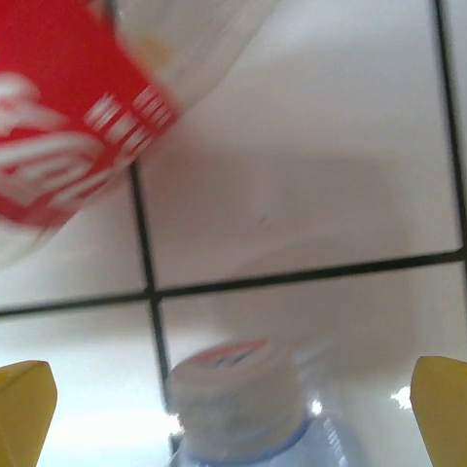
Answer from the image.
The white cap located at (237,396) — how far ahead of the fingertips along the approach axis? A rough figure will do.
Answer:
2 centimeters
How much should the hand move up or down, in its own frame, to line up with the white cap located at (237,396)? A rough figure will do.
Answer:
3 centimeters down
